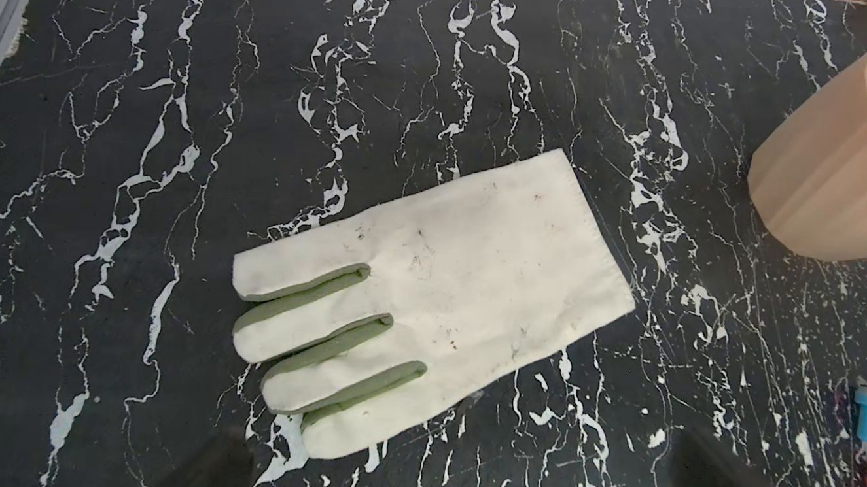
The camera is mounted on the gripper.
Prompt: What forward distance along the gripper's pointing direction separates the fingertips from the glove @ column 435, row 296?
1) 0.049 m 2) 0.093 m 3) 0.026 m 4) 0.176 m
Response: 4

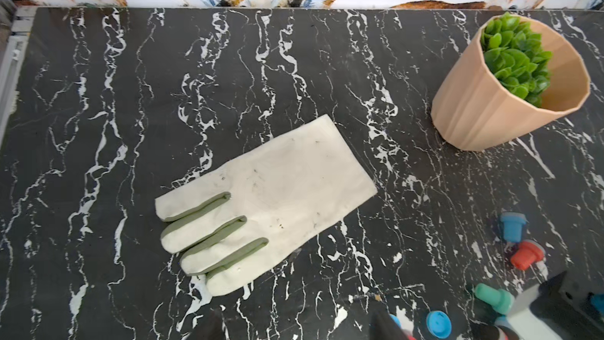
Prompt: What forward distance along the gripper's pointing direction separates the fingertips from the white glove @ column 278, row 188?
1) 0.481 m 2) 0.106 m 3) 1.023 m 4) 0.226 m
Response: 4

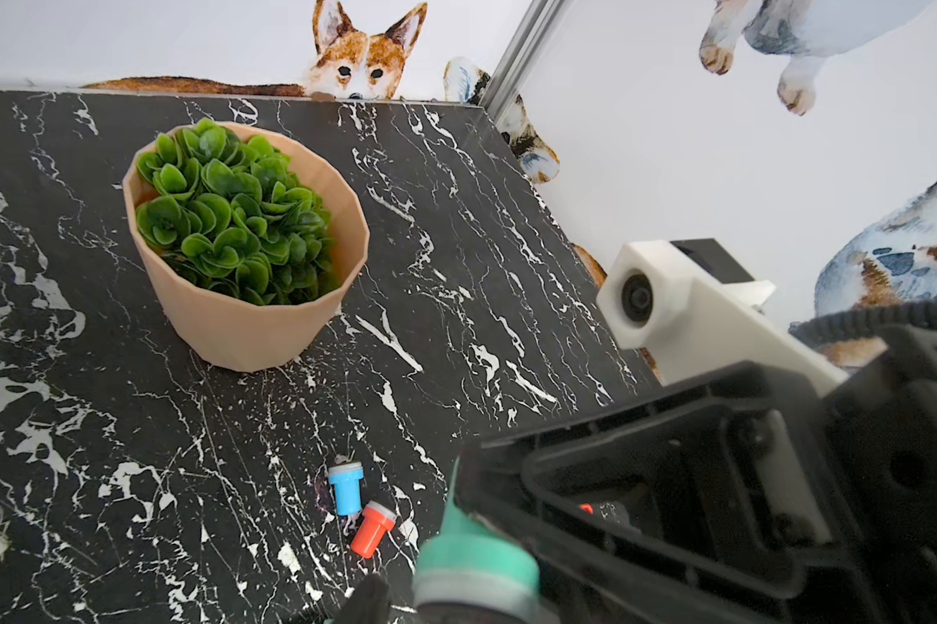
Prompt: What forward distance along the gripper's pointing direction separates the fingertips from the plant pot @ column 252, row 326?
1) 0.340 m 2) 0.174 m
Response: 2

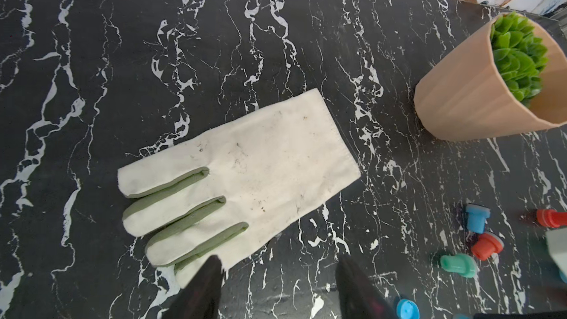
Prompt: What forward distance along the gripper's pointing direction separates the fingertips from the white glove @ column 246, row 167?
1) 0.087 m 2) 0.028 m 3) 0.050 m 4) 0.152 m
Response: 4

